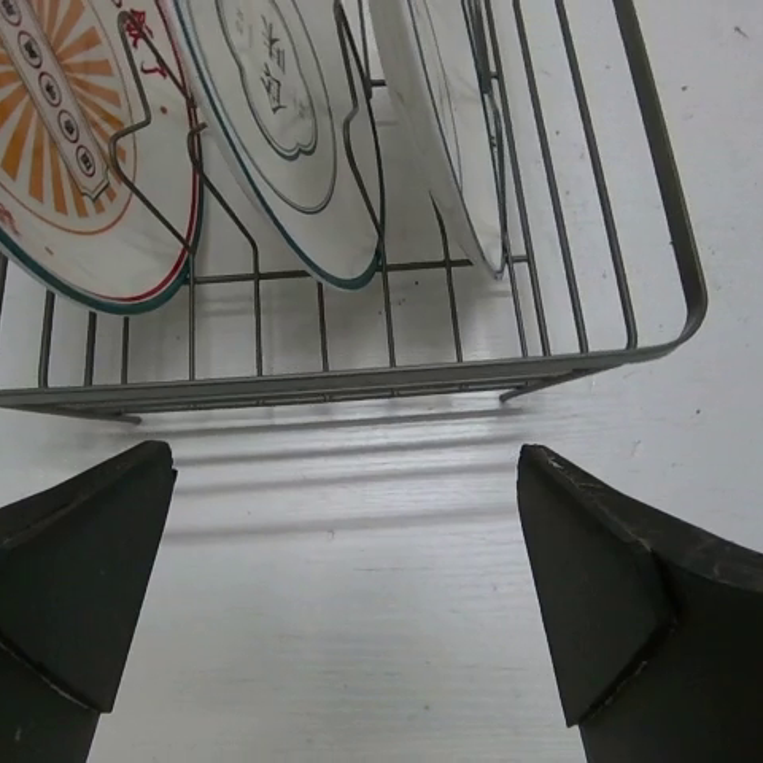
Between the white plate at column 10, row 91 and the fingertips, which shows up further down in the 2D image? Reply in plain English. In the 2D image, the fingertips appear further down.
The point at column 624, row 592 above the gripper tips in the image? No.
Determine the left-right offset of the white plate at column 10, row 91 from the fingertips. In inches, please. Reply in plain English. Looks like 4.6 in to the left.
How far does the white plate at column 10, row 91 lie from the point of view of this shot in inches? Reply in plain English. Depth: 8.4 in.
